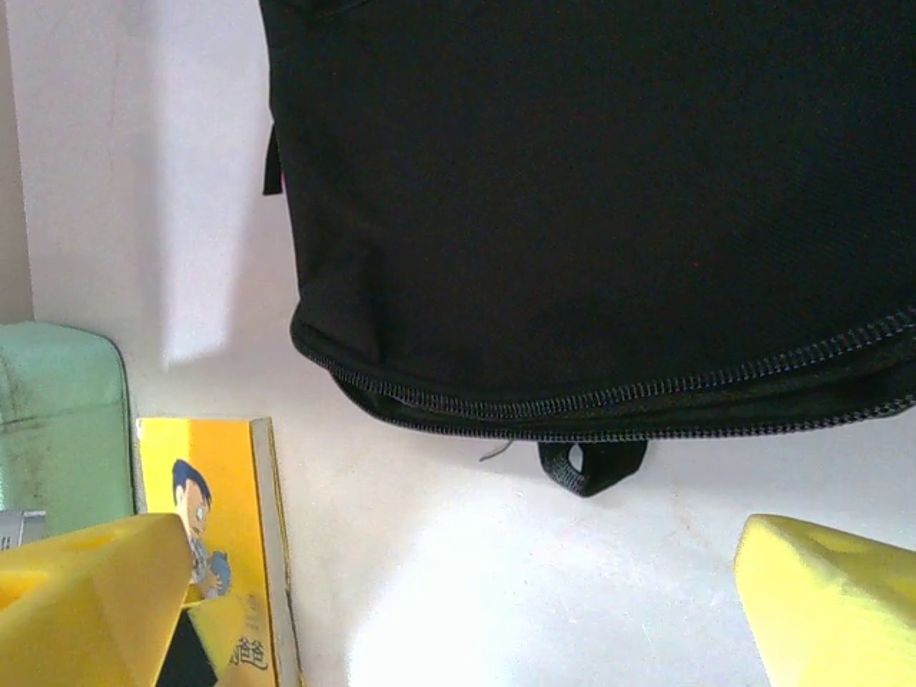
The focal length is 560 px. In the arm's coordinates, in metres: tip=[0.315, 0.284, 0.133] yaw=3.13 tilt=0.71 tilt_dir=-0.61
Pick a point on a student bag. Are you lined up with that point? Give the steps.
Student bag: pixel (601, 201)
Going straight down, the gripper lands at: (650, 428)
Error right in the image ≈ -0.020 m
Error up in the image ≈ 0.073 m
Image right, in the arm's axes = (cos(yaw), sin(yaw)) = (cos(3.13), sin(3.13)) = (-1.000, 0.012)
Image up, in the arm's axes = (-sin(yaw), cos(yaw)) = (-0.012, -1.000)
Move = error right · image right + error up · image up = -0.020 · (-1.000, 0.012) + 0.073 · (-0.012, -1.000) = (0.019, -0.073) m
Goal = tip + move = (0.315, 0.284) + (0.019, -0.073) = (0.334, 0.211) m
Length of the move = √(0.019² + (-0.073)²) = 0.075 m
Lined up (within 0.02 m)? 0.075 ≥ 0.02, so no
